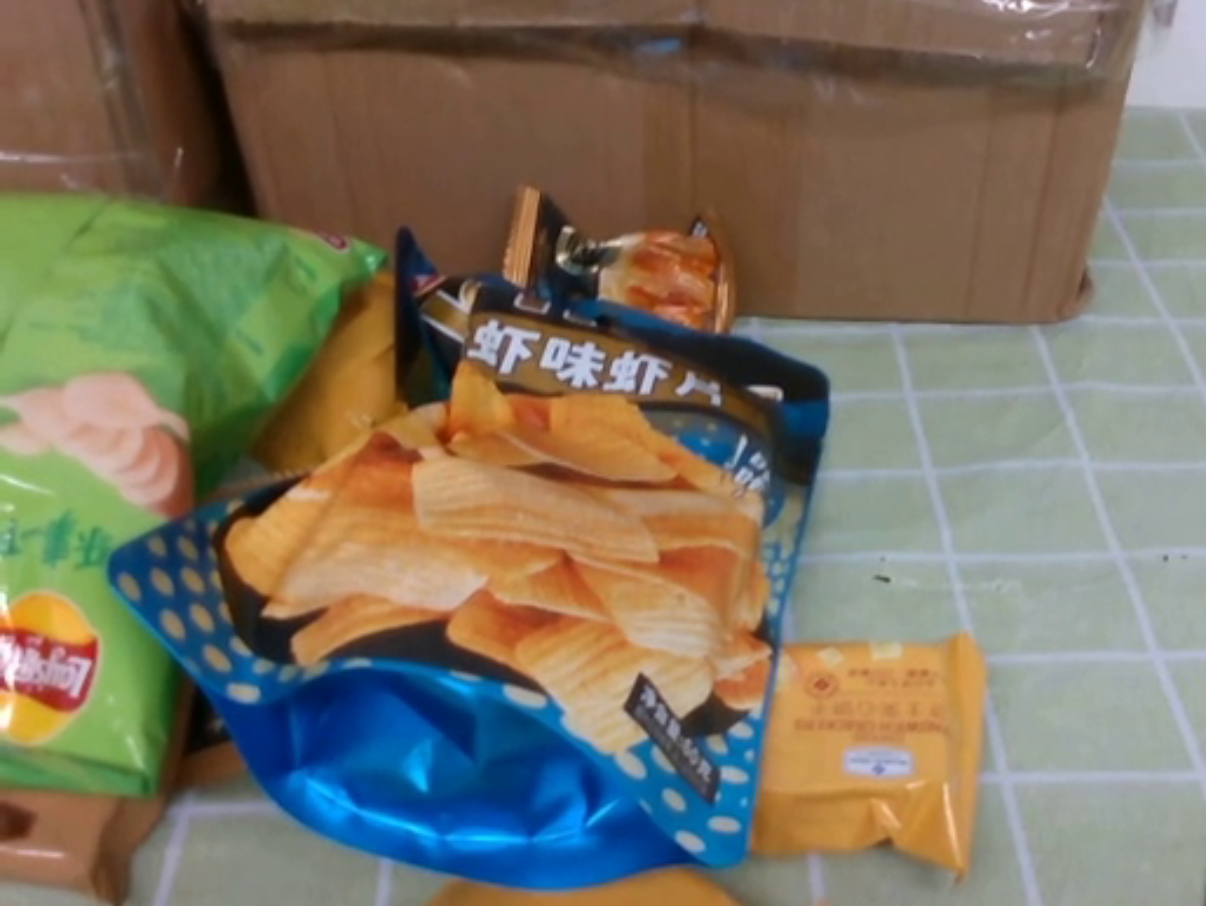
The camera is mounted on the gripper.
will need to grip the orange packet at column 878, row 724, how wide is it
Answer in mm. Something like 50 mm.
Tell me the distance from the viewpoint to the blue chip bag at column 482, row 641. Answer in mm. Approximately 281 mm.
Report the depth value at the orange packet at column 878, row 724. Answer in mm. 324 mm from the camera.
